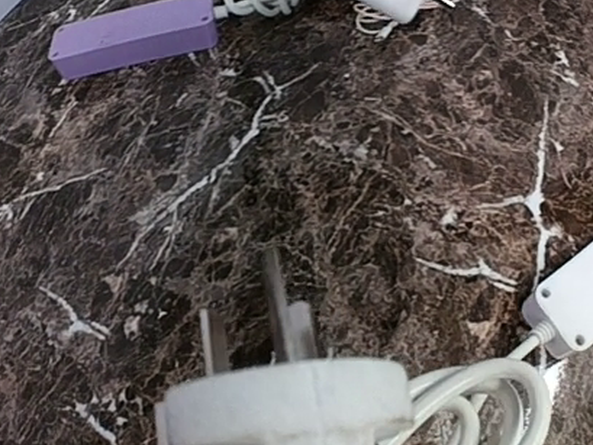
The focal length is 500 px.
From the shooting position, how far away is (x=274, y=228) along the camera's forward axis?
33.9 centimetres

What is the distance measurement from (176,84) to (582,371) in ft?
1.251

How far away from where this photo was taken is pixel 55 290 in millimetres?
329

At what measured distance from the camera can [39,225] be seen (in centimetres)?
35.4

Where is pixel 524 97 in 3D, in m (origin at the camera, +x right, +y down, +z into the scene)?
(0.188, -0.099, 0.371)

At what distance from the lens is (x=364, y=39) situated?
41.3 cm

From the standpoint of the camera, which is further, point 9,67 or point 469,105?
point 9,67

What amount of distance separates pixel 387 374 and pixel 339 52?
1.268 feet

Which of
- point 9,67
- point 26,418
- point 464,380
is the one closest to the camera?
point 464,380

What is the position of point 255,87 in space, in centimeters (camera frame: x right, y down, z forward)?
(-3.3, -11.0, 39.7)

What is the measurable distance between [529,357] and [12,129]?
45.8 centimetres

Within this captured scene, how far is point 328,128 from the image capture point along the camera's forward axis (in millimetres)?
372

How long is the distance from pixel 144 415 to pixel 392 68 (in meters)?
0.323

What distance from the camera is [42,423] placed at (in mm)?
286

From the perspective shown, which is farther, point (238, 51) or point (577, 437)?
point (238, 51)

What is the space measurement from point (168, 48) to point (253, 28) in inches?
3.13

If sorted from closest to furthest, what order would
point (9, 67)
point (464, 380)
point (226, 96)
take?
point (464, 380), point (226, 96), point (9, 67)

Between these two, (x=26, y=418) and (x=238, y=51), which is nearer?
(x=26, y=418)

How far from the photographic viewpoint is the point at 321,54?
40.8 cm

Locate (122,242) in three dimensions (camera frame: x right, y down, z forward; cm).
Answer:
(-12.5, 1.6, 34.3)

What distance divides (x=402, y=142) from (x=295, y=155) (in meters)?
0.081

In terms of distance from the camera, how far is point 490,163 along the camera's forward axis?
0.347 meters

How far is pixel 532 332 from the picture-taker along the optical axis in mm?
279
